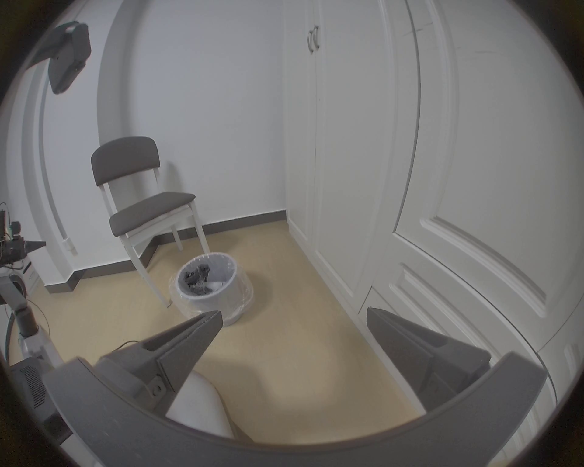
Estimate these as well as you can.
<question>In terms of distance from the camera, does the point at (193, 224) exceed the point at (276, 326)?</question>
<answer>yes</answer>
<question>Depth-wise, which is further back, the point at (304, 207) or the point at (355, 191)? Use a full sentence.</question>
<answer>Checking the point at (304, 207) against the point at (355, 191), the farther from the camera turns out to be the point at (304, 207).</answer>
<question>is the point at (289, 306) nearer to camera compared to the point at (188, 180)</question>
<answer>yes</answer>
<question>So how far away from us is the point at (373, 213) in this picture? Use a full sentence.</question>
<answer>The z-distance from the camera to the point at (373, 213) is 37.9 cm.</answer>
<question>Distance of the point at (193, 224) relative to the point at (304, 207)? Use a full sentence.</question>
<answer>The actual distance between the point at (304, 207) and the point at (193, 224) is close to 87.9 cm.</answer>
